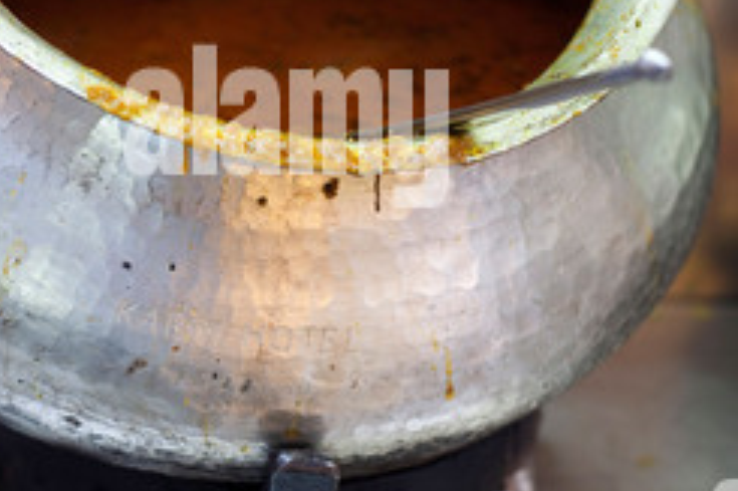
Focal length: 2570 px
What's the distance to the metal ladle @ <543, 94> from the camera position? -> 941 millimetres
